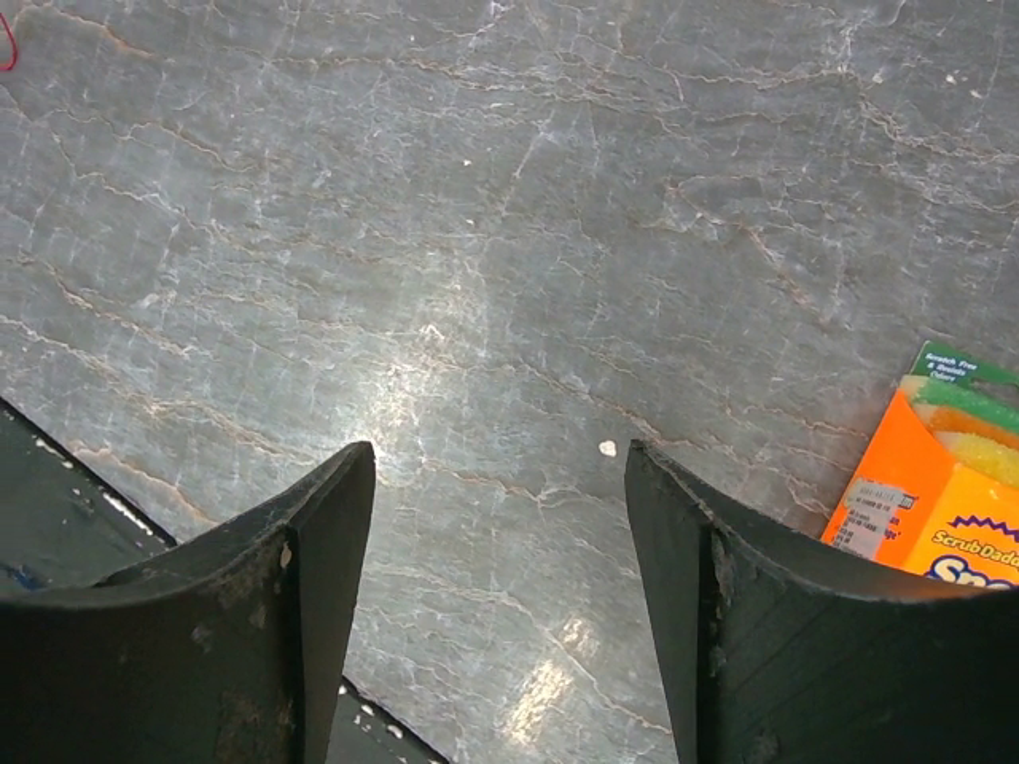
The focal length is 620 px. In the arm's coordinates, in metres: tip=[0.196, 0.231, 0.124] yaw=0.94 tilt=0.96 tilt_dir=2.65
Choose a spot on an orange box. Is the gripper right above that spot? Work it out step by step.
Orange box: pixel (917, 513)
Where the gripper would land: (550, 442)
Gap right in the picture ≈ 0.114 m
Gap up in the picture ≈ -0.019 m
Picture right, in the arm's axes = (cos(yaw), sin(yaw)) = (cos(0.94), sin(0.94)) = (0.590, 0.808)
Picture up, in the arm's axes = (-sin(yaw), cos(yaw)) = (-0.808, 0.590)
Move = gap right * picture right + gap up * picture up = 0.114 * (0.590, 0.808) + (-0.019) * (-0.808, 0.590) = (0.083, 0.081) m
Target = tip + move = (0.196, 0.231) + (0.083, 0.081) = (0.279, 0.312) m
Distance to move = sqrt(0.083^2 + 0.081^2) = 0.116 m
Lined up (within 0.02 m)? 0.116 >= 0.02, so no
